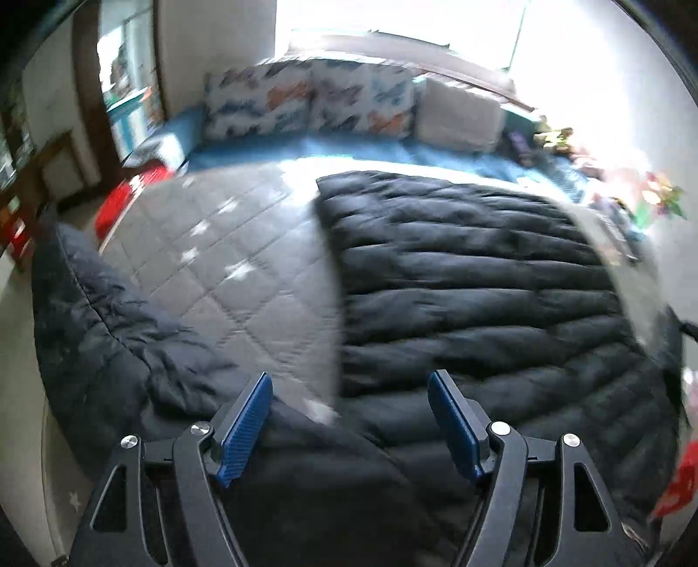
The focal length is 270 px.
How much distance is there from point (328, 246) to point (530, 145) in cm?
248.1

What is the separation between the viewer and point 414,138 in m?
1.580

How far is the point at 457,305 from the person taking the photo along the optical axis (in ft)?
0.791

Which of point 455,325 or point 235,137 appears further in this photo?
point 235,137

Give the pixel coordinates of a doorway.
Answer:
(126, 83)

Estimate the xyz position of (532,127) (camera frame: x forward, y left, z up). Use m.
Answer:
(1.575, -1.591, 1.528)

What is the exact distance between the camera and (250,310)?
0.872 feet

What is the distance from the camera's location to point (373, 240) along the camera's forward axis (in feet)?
0.967

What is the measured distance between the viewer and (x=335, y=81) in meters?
1.252

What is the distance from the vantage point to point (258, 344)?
9.64 inches

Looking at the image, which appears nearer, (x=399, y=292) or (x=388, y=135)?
(x=399, y=292)

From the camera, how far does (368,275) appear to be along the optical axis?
0.873 feet

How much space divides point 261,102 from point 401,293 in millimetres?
1736

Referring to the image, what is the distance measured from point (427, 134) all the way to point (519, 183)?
2.392 feet

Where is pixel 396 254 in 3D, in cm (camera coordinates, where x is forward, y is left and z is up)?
(27.9, -5.0, 5.1)

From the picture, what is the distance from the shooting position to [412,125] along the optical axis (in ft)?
4.970

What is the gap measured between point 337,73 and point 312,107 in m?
0.288
